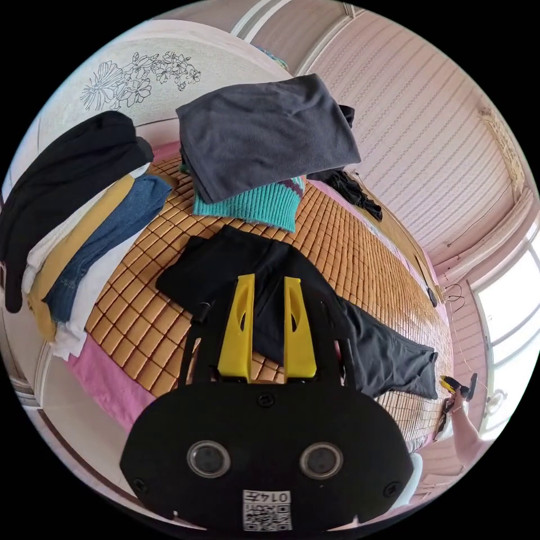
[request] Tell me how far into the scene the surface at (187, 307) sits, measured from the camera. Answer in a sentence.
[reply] Looking through the camera, the surface at (187, 307) is about 20.3 cm away.
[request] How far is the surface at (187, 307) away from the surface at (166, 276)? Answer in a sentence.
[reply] The 3D distance between the surface at (187, 307) and the surface at (166, 276) comes to 5.9 cm.
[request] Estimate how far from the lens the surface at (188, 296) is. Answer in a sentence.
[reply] The surface at (188, 296) appears at a camera distance of 20.8 cm.
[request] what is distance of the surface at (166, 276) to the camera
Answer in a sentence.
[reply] The distance from the camera to the surface at (166, 276) comes out to 20.8 cm.
